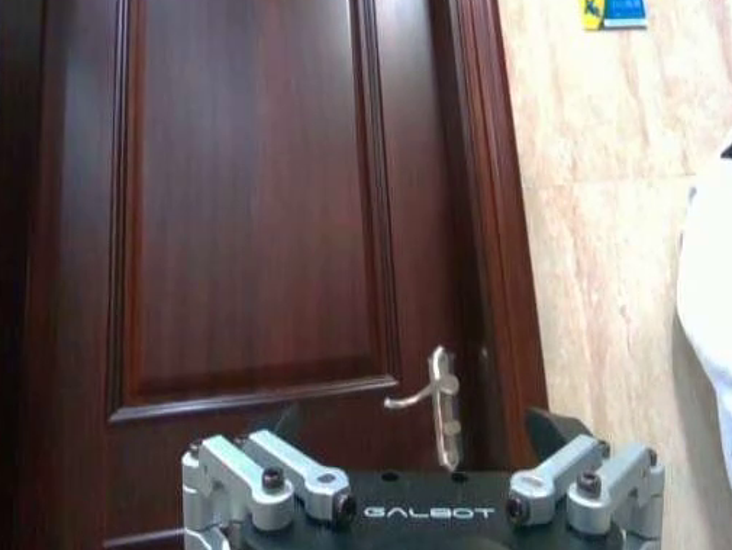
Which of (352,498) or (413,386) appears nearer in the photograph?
(352,498)

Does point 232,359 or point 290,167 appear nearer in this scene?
point 232,359

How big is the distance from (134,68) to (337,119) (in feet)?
1.17

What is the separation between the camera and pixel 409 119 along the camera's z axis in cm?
83.4

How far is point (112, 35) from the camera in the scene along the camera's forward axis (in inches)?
32.83

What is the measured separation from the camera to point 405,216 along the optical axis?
31.62 inches

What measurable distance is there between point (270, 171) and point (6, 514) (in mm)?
519

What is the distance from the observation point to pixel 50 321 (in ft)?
2.44

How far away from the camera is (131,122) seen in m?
0.81

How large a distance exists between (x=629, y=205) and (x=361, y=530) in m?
0.75

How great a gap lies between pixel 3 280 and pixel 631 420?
92.2 cm

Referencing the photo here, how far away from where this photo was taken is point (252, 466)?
6.00 inches

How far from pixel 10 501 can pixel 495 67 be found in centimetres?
85.5

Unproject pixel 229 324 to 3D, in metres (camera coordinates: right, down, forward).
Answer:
(-0.212, 0.057, 0.758)

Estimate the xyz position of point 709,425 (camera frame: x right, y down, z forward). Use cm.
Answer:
(51.9, 17.1, 67.6)

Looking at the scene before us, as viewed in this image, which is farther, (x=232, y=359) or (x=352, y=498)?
(x=232, y=359)

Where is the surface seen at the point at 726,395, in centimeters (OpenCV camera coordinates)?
(48.1, 12.0, 59.4)

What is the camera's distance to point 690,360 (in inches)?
27.22

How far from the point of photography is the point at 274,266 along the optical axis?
30.66 inches

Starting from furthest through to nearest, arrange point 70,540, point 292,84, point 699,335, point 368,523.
point 292,84, point 70,540, point 699,335, point 368,523

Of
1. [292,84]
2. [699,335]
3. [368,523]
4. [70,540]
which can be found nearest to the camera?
[368,523]

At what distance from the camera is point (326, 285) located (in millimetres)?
778

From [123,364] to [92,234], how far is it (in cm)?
16.9
